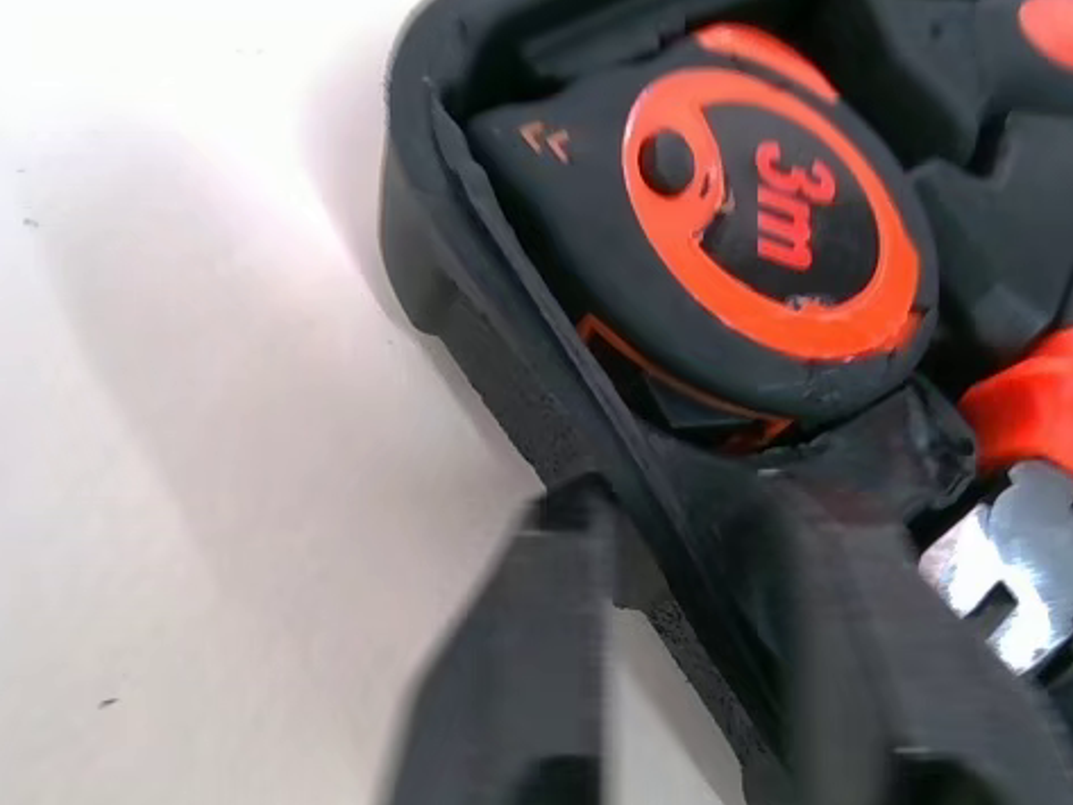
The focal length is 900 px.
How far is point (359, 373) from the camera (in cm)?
11.9
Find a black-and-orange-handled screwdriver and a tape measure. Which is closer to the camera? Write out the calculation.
Black-and-orange-handled screwdriver: pixel (933, 64), depth ≈ 13.5 cm
Tape measure: pixel (731, 234), depth ≈ 10.8 cm
Depths: 10.8 < 13.5
Answer: tape measure
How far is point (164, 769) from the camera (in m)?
0.10
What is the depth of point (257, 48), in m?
0.13
